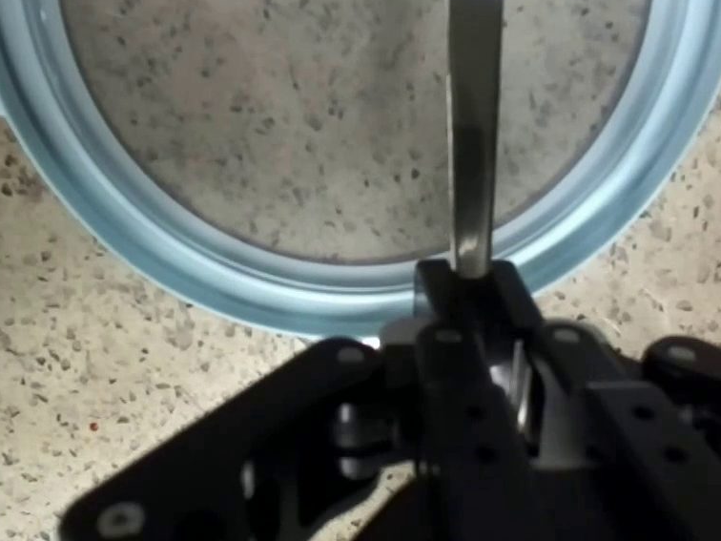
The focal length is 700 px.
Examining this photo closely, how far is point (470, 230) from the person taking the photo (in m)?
0.163

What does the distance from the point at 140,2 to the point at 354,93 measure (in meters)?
0.059

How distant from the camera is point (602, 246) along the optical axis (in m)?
0.197

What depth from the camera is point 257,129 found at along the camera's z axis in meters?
0.187

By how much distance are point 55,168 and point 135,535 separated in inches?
4.79

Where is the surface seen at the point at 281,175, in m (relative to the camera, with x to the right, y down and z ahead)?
(-0.022, -0.026, 0.191)

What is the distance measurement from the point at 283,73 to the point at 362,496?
4.34 inches

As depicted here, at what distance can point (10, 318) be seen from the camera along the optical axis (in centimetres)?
19.7

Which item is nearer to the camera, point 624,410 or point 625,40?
point 624,410

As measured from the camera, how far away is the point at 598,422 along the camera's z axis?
0.104 m

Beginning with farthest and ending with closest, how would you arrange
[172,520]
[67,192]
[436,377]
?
[67,192] > [436,377] > [172,520]

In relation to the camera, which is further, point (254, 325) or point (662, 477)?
point (254, 325)

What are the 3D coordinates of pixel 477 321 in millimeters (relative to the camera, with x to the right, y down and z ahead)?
(24, 10, 144)

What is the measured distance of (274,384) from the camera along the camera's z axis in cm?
11.4

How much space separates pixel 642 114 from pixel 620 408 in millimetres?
116

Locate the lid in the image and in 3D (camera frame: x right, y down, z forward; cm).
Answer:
(79, 167), at (-7.3, -2.7, 18.0)

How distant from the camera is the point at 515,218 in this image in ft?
0.657

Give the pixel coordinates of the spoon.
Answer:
(475, 101)

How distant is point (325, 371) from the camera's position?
11.7 centimetres
